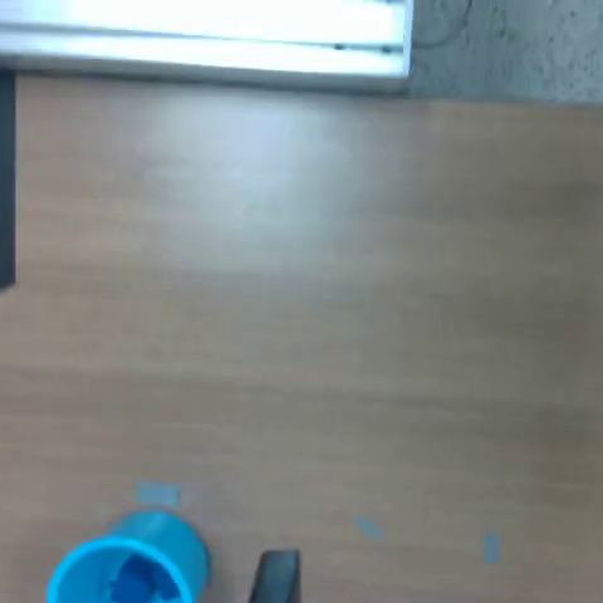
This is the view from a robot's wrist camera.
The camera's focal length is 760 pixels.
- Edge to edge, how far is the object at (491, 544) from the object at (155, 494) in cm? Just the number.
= 23
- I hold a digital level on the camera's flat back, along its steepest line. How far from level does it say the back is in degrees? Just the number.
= 9
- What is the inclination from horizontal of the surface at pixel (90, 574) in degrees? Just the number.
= 77
